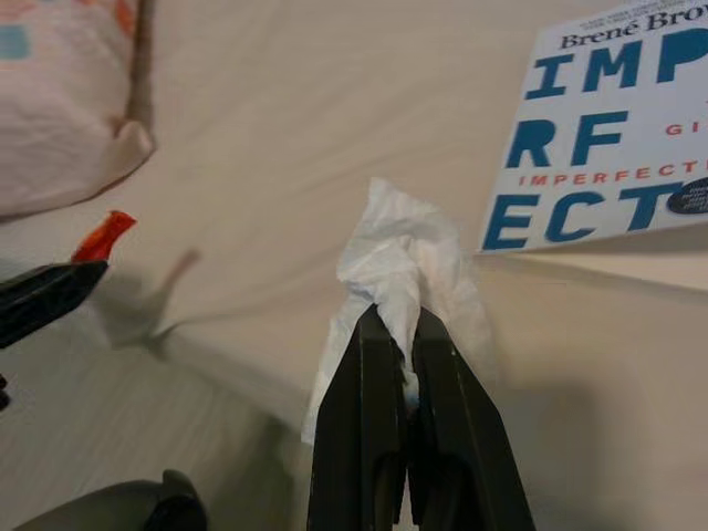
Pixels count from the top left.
Q1. Guess how far the red scrap at column 105, row 236 is from the lens.
A1. Around 0.272 m

Q2. camera to the crumpled white tissue at column 404, row 263 distance pls
A2. Around 0.108 m

Q3. ok so pixel column 582, row 47 and pixel column 466, row 341, which one is further away from the camera in this shot
A3. Pixel column 582, row 47

Q4. Camera distance of pixel column 299, row 242?
A4. Around 0.298 m

Q5. Is distance camera to pixel column 180, row 259 smaller than 0.5 m? Return a boolean.
A5. True

Q6. How far away does pixel column 396, row 112 sit from the point where this was shot?
A6. Around 0.344 m

Q7. What depth does the camera see pixel column 378, row 199 at?
A7. Around 0.127 m

Q8. the depth at pixel column 383, row 112?
A8. Around 0.350 m

